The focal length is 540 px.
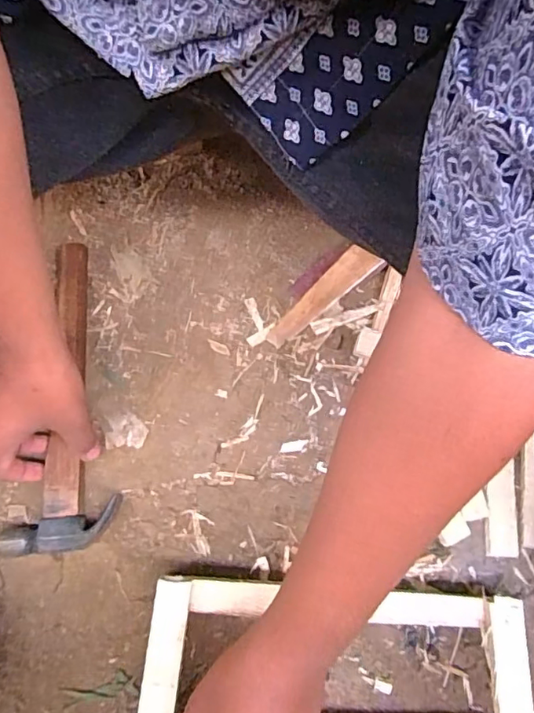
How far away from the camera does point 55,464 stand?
0.469 metres

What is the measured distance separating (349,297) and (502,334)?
33.0 centimetres

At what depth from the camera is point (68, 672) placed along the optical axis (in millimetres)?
441

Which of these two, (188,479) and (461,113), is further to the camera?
(188,479)

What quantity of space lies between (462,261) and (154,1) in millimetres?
174

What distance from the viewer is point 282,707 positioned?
1.008 ft

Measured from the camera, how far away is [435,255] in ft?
0.746

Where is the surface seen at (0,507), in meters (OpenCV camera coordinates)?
(-0.230, 0.131, 0.478)

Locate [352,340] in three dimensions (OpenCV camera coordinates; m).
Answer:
(0.085, -0.016, 0.526)

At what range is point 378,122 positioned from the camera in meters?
0.290

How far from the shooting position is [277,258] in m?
0.561

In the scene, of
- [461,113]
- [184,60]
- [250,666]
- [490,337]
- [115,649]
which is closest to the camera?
[461,113]

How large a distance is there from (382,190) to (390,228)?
0.022 m

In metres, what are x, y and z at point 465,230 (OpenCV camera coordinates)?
(0.077, -0.049, 0.204)

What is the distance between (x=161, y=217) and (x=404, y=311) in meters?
0.377

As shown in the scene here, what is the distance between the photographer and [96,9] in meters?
0.274

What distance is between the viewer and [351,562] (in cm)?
28.5

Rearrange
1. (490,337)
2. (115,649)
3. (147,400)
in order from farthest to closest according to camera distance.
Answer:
(147,400) → (115,649) → (490,337)

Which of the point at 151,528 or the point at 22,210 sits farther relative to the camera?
the point at 151,528

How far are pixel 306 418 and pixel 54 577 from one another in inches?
10.05

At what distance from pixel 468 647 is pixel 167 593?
0.862ft

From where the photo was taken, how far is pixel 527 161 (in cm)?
17.0

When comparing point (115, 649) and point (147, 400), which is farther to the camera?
point (147, 400)
